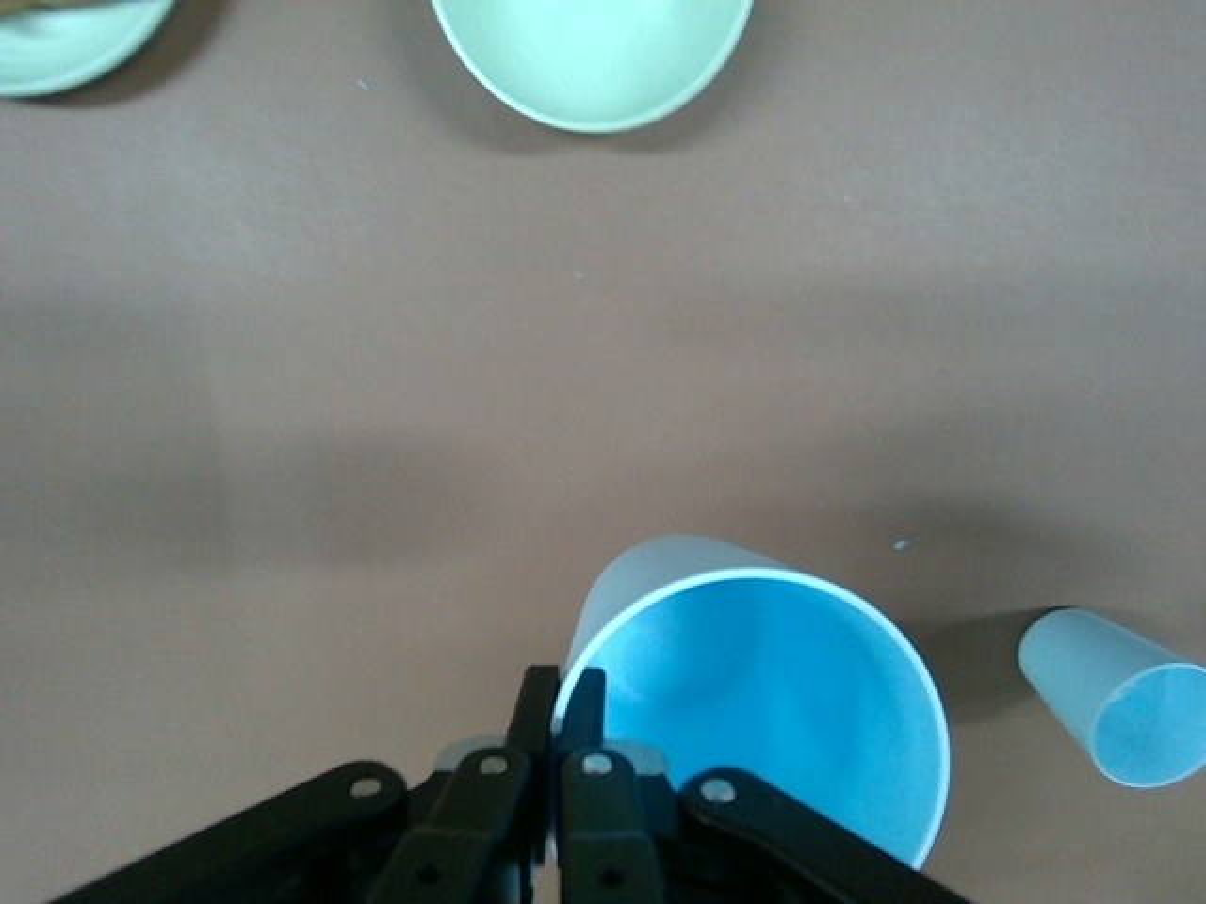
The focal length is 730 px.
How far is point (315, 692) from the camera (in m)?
0.441
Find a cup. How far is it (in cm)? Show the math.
Location: (1137, 705)
Edge pixels: (1088, 752), (1144, 639)
Span in pixels = √((1144 - 1088)² + (752 - 639)²) = 126 px
Actual span ≈ 6.9 cm
Distance from the camera = focal length × actual span / span in pixels = 730 × 6.9 / 126 = 40.0 cm
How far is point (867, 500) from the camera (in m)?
0.424
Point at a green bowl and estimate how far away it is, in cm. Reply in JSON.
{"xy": [575, 64], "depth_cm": 34.0}
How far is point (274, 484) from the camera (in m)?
0.403
